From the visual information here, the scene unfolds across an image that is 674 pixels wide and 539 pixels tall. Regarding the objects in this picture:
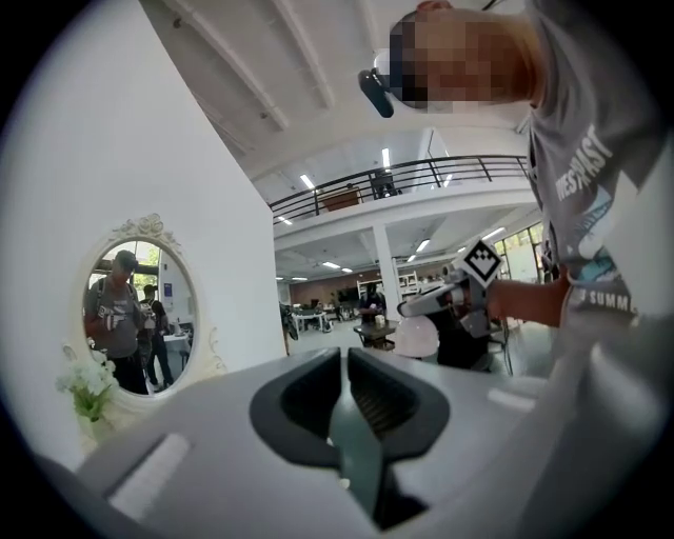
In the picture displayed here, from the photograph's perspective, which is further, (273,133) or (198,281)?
(273,133)

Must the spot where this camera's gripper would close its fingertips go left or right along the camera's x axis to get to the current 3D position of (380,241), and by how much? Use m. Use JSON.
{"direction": "right", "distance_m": 0.699}

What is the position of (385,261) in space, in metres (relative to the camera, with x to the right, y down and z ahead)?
(0.774, -0.180, 2.586)

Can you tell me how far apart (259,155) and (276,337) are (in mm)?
4602

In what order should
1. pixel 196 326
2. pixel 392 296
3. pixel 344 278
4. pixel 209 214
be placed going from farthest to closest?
pixel 344 278 > pixel 392 296 > pixel 209 214 > pixel 196 326

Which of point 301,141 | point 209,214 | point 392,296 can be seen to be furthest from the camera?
point 301,141

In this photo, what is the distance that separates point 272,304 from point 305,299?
4.531 m

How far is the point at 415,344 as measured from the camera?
0.246 metres

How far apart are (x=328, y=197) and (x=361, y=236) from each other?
114.6 cm

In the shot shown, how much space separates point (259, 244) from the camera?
3.670 feet

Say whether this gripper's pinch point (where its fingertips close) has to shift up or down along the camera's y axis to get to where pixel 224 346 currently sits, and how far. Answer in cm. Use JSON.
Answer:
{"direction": "down", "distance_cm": 33.5}

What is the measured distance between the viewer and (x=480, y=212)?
93.26 inches

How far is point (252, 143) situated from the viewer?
3.189 meters

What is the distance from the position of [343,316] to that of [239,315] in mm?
4586

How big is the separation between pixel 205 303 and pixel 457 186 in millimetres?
3693

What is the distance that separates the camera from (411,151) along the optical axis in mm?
3566

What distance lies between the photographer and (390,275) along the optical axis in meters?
2.539

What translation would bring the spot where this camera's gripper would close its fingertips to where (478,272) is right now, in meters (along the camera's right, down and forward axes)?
(0.206, -0.054, 0.089)

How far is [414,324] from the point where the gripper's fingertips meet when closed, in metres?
0.190

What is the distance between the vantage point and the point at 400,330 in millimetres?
263

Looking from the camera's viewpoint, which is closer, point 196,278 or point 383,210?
point 196,278

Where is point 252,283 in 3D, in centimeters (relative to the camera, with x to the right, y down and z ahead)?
(-58.2, 7.6, 98.3)

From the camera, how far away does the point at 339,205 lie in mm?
3160

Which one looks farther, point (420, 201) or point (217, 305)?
point (420, 201)

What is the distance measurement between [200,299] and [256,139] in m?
4.610

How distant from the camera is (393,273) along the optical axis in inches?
99.50

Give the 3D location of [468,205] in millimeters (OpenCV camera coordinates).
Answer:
(2337, -1214, 2305)
